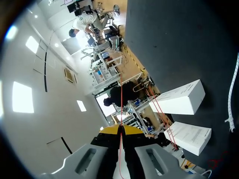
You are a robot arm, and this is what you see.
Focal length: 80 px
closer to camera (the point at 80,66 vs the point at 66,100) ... the point at 66,100
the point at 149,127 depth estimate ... 3.7 m
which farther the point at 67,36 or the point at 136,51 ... the point at 67,36
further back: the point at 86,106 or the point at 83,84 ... the point at 83,84
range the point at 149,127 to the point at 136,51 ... 4.2 m
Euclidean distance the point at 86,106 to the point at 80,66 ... 2.9 m
